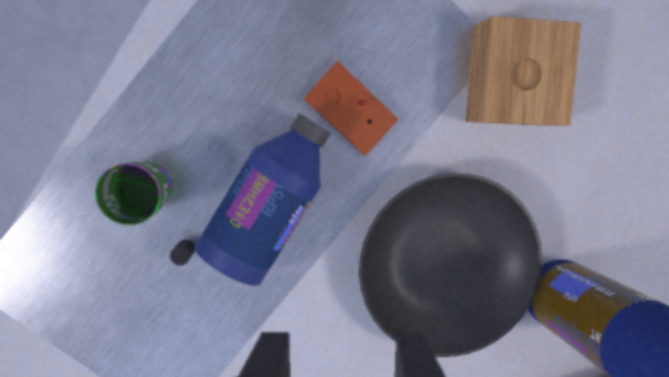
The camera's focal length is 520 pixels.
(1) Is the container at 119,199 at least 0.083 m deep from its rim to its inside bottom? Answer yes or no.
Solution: no
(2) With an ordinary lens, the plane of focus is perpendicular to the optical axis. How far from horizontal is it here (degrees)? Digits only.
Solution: 9
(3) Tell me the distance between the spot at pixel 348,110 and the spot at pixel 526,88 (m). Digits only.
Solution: 0.144
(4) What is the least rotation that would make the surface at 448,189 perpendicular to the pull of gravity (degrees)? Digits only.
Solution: 42
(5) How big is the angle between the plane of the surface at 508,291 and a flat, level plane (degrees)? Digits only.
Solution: 41
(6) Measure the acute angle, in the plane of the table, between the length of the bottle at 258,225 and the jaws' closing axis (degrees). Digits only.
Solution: 58
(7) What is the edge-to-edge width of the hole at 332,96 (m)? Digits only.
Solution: 0.013
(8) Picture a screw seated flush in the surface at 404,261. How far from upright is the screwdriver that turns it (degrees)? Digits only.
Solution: 0
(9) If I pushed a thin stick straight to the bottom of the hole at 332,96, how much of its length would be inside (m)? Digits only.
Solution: 0.003
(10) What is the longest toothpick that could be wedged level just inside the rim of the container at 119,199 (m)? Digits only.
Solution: 0.043
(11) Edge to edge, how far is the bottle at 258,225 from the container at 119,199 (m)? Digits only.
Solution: 0.036
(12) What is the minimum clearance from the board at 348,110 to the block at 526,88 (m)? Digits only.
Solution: 0.062
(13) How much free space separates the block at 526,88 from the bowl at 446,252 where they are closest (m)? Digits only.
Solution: 0.042
